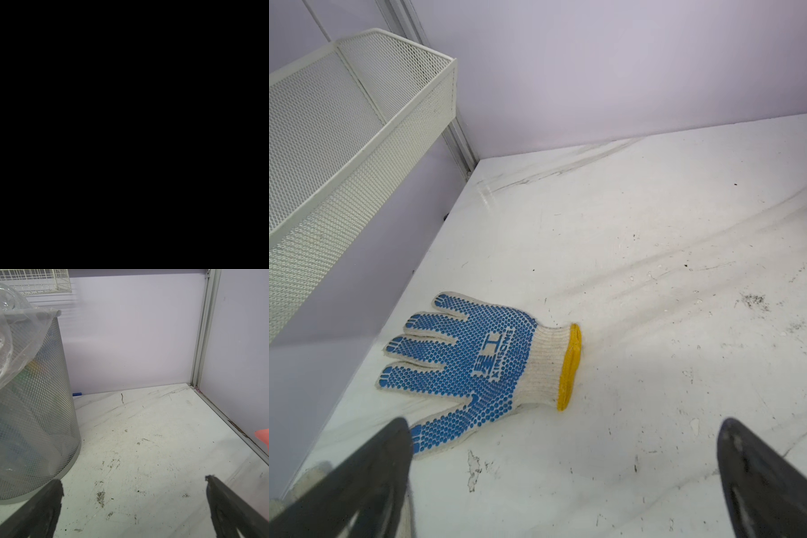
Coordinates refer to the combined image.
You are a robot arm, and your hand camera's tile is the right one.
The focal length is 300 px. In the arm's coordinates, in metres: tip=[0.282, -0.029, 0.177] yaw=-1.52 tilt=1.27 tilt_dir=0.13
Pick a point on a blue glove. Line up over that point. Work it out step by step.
Blue glove: pixel (480, 363)
Where the gripper would land: (618, 523)
Error right in the image ≈ -0.120 m
Error up in the image ≈ 0.120 m
Image right, in the arm's axes = (cos(yaw), sin(yaw)) = (cos(-1.52), sin(-1.52)) = (0.051, -0.999)
Image up, in the arm's axes = (-sin(yaw), cos(yaw)) = (0.999, 0.051)
Move = error right × image right + error up × image up = -0.120 × (0.051, -0.999) + 0.120 × (0.999, 0.051) = (0.114, 0.126) m
Target = tip + move = (0.282, -0.029) + (0.114, 0.126) = (0.396, 0.097) m
Distance to move = √(0.114² + 0.126²) = 0.170 m
Lined up before moving (within 0.02 m)? 0.170 ≥ 0.02, so no
